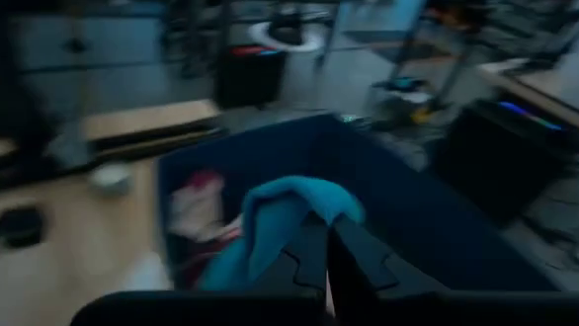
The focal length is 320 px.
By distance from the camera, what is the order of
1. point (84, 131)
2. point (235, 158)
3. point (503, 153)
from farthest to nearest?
point (503, 153) > point (84, 131) > point (235, 158)

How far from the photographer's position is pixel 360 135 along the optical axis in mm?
460

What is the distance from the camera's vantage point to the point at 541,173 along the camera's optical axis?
1557 mm

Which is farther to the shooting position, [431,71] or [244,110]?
[431,71]

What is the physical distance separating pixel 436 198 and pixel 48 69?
256.1cm

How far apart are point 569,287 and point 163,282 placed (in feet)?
6.90

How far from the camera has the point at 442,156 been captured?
1.96 meters

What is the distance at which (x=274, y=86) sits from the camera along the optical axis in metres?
2.27

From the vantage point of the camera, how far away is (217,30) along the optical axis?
2.35m

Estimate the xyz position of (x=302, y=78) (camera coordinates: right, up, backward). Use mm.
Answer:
(115, 724, -2778)

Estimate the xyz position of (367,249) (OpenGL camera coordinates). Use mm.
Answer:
(18, -20, -75)

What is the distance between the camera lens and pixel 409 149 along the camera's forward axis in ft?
7.58

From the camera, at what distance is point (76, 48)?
92.04 inches

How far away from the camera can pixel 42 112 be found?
0.51m

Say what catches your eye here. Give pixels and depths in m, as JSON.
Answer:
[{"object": "blue-teal garment", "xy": [288, 212], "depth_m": 0.111}]

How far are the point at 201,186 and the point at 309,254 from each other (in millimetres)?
303

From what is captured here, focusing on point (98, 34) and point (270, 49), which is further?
point (98, 34)
